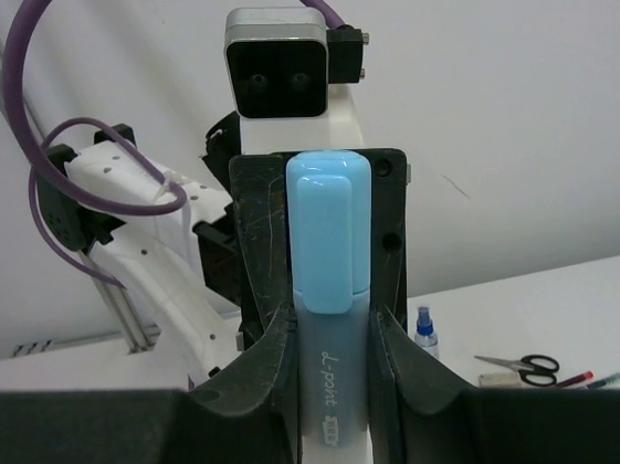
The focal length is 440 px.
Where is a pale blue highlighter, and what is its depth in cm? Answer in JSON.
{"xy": [328, 185], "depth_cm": 11.5}
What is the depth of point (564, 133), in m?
0.775
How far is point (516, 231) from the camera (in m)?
0.866
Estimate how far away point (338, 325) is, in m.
0.130
